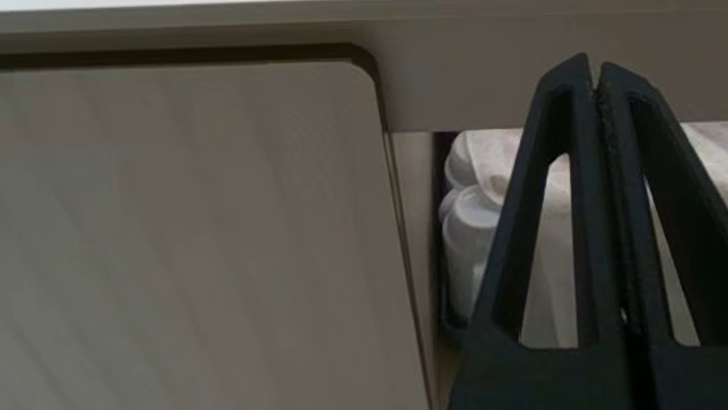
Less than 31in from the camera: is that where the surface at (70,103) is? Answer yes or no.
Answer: Yes
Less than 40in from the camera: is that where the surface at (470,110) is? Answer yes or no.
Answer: Yes
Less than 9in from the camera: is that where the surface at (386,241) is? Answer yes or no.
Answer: No
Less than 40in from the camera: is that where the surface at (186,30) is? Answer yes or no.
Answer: Yes
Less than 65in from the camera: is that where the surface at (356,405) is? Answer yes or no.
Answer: Yes
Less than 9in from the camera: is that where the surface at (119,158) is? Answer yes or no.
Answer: No
